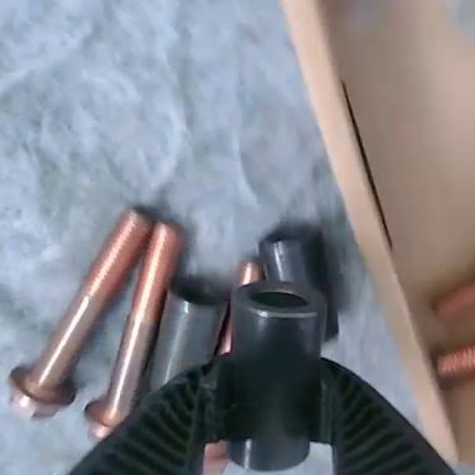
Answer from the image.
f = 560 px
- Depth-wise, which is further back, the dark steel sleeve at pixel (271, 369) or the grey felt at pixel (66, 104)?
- The grey felt.
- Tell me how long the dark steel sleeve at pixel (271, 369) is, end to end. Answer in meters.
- About 0.040 m.
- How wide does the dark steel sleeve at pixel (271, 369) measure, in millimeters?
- About 20 mm.
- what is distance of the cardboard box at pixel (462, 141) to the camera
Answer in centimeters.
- About 15.4 cm.
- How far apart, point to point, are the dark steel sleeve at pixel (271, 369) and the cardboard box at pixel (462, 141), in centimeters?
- About 8.6 cm.
